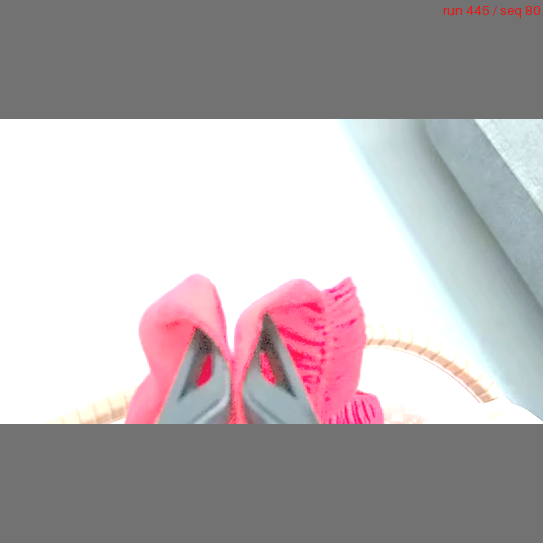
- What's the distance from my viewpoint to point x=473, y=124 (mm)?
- 422 millimeters.
